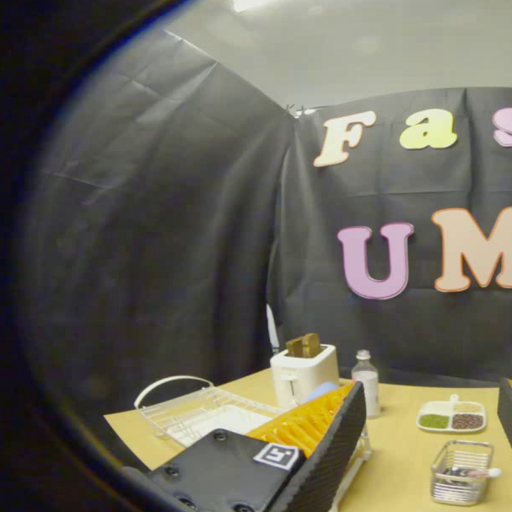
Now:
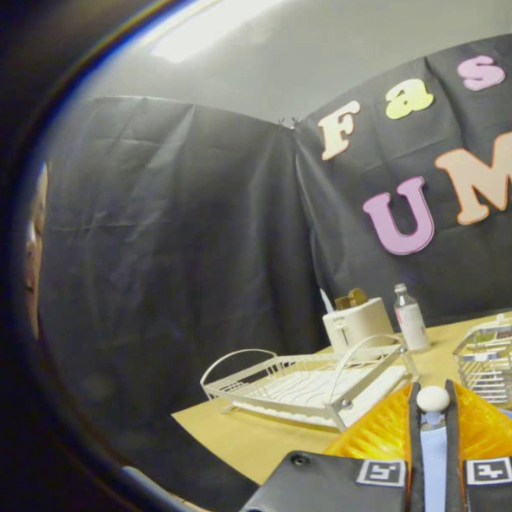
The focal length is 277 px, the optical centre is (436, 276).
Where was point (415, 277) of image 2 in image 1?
[369, 322]
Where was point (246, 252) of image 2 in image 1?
[202, 250]
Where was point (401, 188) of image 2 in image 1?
[385, 229]
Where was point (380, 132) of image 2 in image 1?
[386, 157]
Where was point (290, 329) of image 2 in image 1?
[227, 345]
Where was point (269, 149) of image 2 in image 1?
[263, 135]
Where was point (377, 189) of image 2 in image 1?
[360, 219]
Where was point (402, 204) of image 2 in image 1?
[381, 246]
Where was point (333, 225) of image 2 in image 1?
[299, 243]
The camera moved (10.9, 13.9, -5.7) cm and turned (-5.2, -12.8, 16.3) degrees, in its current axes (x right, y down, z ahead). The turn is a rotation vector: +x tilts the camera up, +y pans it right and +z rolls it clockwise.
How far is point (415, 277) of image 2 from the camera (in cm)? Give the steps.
Same point in image 1: (369, 322)
Lens distortion: too large to triangulate
Estimated depth ≈ 105.9 cm
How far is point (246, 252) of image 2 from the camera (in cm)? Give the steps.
Same point in image 1: (202, 250)
Lens distortion: too large to triangulate
Estimated depth ≈ 88.1 cm
